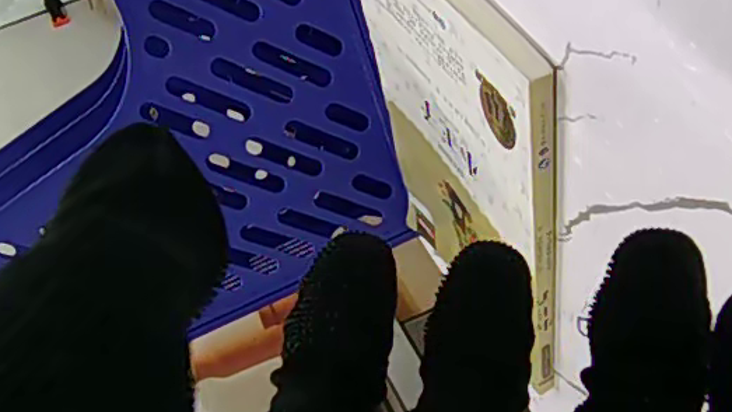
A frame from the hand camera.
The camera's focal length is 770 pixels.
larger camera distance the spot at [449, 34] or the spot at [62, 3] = spot at [62, 3]
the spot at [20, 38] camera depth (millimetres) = 1154
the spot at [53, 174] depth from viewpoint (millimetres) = 417
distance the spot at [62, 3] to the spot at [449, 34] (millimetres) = 1033
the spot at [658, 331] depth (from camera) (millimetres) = 109
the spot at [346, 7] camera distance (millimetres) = 428
